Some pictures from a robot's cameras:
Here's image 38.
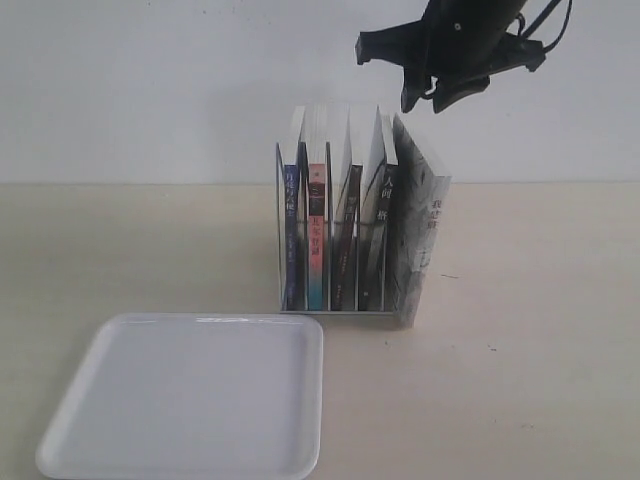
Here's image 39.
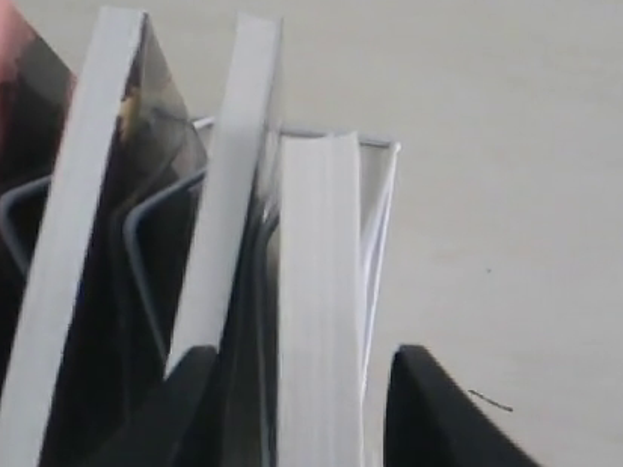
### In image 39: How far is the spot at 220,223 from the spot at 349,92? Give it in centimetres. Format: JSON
{"value_cm": 24.0}

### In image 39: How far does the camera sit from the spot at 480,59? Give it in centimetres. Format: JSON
{"value_cm": 39.4}

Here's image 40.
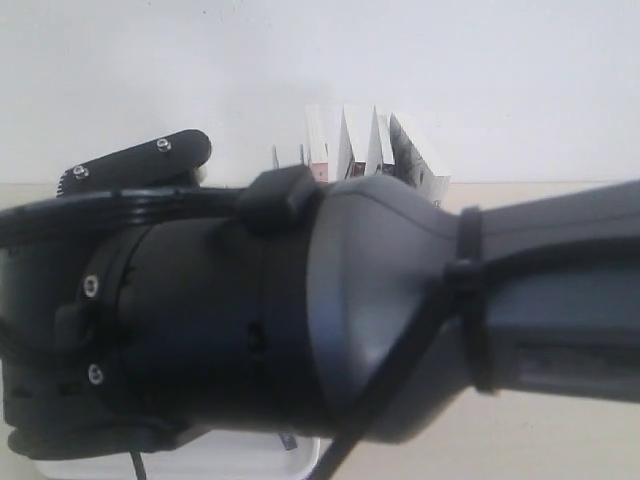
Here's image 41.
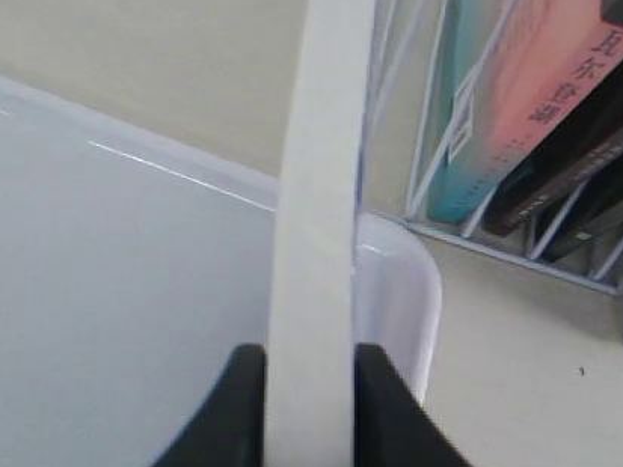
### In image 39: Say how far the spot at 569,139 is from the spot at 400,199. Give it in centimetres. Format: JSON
{"value_cm": 9.2}

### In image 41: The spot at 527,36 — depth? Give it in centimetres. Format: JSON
{"value_cm": 28.2}

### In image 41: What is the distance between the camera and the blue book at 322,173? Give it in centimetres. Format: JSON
{"value_cm": 10.0}

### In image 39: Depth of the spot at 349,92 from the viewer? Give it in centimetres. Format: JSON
{"value_cm": 39.6}

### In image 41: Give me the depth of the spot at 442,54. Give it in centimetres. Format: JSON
{"value_cm": 40.3}

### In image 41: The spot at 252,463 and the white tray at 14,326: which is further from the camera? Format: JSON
{"value": "white tray at 14,326"}

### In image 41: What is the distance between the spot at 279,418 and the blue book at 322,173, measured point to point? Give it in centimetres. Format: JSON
{"value_cm": 3.2}

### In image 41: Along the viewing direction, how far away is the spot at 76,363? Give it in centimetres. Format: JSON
{"value_cm": 29.5}

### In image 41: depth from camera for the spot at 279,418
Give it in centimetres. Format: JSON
{"value_cm": 9.4}

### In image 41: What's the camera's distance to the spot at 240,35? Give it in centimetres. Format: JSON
{"value_cm": 37.9}

